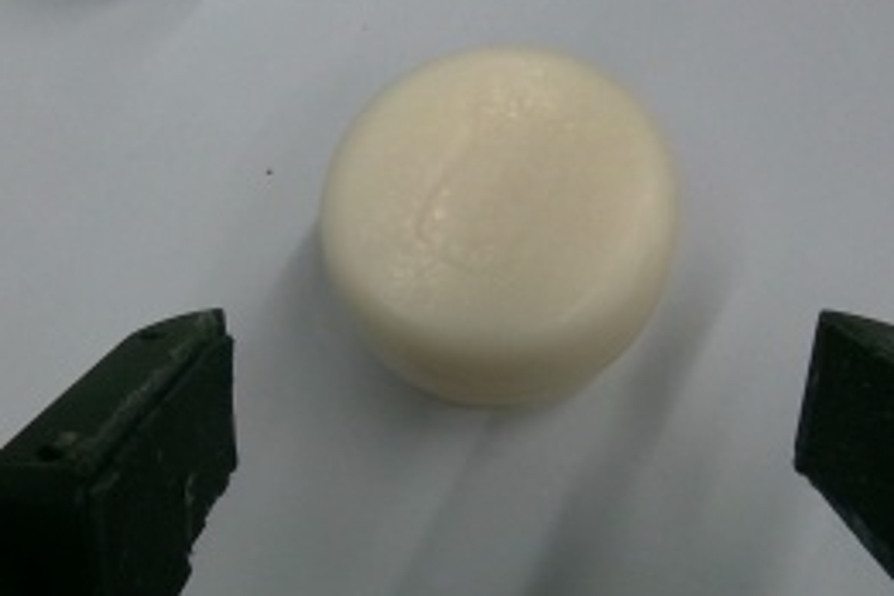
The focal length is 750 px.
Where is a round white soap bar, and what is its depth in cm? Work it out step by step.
Pixel: (498, 193)
Edge pixels: (498, 49), (498, 402)
Size in pixels = 402 - 49 = 353 px
Physical size ≈ 6.5 cm
Depth = focal length · physical size / size in pixels = 750 · 6.5 / 353 = 13.8 cm
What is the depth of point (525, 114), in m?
0.13
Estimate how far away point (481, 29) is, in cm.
18.8
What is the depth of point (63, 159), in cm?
18.6
